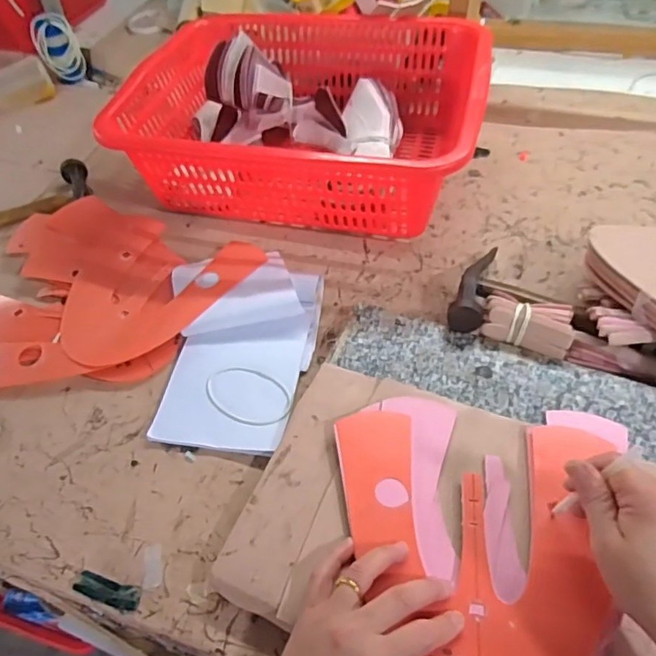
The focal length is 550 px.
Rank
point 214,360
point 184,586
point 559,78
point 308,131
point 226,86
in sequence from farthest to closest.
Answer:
1. point 559,78
2. point 308,131
3. point 226,86
4. point 214,360
5. point 184,586

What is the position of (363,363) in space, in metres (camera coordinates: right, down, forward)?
(0.034, 0.035, 0.526)

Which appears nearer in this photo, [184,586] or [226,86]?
[184,586]

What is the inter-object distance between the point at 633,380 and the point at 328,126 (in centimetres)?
46.7

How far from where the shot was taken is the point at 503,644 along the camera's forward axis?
36.4cm

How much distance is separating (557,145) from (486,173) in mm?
115

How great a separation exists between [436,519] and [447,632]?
0.082m

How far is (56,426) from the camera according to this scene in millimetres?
513

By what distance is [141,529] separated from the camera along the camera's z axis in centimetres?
45.2

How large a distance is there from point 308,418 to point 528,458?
0.613 ft

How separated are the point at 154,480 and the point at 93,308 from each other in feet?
0.695

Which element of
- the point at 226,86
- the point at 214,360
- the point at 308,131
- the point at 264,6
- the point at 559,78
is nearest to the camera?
the point at 214,360

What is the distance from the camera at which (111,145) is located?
597 millimetres

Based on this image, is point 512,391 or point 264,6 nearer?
point 512,391

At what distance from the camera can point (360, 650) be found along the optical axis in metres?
0.332

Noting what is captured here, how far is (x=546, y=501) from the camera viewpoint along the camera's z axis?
0.420 m

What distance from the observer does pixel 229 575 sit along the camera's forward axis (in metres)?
0.405

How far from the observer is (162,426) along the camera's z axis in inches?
20.03

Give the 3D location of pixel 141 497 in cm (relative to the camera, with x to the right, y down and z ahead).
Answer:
(-16.0, 14.5, 46.8)

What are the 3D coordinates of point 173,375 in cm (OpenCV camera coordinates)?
(-15.4, 4.7, 54.2)

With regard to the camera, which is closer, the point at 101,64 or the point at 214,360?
the point at 214,360

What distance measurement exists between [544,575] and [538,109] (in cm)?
63.9

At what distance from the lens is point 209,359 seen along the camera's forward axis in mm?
548
